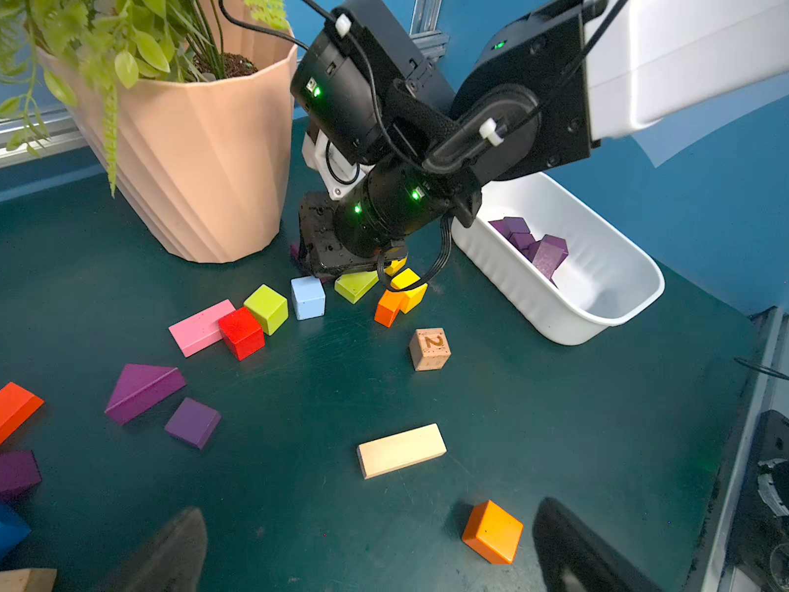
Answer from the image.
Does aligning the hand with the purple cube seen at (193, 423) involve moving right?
No.
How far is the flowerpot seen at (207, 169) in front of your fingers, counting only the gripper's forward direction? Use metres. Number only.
0.233
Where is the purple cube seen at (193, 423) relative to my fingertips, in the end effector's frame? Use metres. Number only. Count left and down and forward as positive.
(0.139, 0.099, 0.141)
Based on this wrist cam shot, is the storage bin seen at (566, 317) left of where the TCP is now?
No.
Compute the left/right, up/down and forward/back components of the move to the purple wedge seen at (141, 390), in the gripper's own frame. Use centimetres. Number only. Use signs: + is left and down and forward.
(17.9, 7.5, 15.0)
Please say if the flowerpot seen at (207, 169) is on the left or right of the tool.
left
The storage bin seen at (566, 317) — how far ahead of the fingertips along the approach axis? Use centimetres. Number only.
25.2
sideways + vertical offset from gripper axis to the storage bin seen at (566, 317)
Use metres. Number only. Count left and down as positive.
(-0.211, 0.066)
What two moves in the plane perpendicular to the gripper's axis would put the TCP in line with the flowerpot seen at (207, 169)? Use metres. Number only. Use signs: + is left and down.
(0.131, -0.070)
